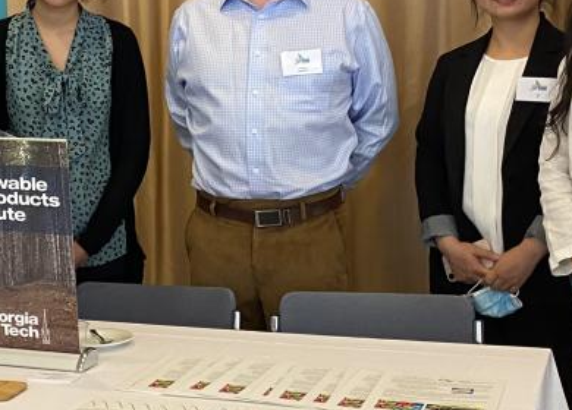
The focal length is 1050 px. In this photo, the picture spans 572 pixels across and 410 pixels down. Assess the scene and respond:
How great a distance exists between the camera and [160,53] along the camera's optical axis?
12.0ft

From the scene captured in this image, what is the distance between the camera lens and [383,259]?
137 inches

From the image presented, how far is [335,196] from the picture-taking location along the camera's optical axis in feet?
9.59

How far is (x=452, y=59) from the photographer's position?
2.93 m

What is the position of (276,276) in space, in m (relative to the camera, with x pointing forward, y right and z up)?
(2.85, -0.03, -0.19)

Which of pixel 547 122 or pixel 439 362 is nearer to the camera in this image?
pixel 439 362

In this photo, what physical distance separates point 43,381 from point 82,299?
0.77 meters

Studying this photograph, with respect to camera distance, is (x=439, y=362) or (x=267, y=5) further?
(x=267, y=5)

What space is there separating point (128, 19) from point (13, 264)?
1.89 meters

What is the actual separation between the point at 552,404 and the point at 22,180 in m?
1.04

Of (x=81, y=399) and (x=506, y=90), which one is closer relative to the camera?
(x=81, y=399)

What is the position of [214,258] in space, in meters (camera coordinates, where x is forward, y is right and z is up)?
(2.88, -0.20, -0.15)

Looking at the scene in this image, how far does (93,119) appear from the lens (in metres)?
2.90

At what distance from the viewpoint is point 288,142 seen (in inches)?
111

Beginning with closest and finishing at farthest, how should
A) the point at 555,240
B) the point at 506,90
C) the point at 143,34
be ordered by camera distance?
the point at 555,240, the point at 506,90, the point at 143,34

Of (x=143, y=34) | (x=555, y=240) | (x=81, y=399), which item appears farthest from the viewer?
(x=143, y=34)

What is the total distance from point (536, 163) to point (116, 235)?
1176 mm

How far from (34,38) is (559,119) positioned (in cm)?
144

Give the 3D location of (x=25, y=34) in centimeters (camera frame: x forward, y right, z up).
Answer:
(291, -73, 48)

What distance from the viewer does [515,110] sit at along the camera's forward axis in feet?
8.95

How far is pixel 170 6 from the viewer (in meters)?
3.60

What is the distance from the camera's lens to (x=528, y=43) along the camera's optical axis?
2.84m

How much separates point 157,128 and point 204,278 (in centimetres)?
91
